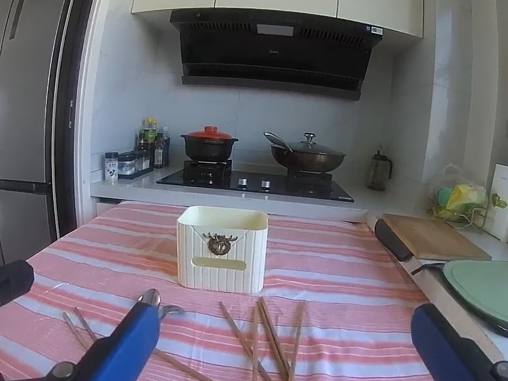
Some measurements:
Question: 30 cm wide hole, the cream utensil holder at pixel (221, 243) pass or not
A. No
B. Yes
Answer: B

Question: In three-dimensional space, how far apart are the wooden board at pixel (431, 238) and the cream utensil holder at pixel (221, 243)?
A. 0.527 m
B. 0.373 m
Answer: A

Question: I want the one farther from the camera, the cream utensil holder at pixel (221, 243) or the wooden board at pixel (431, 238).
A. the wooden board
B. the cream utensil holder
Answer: A

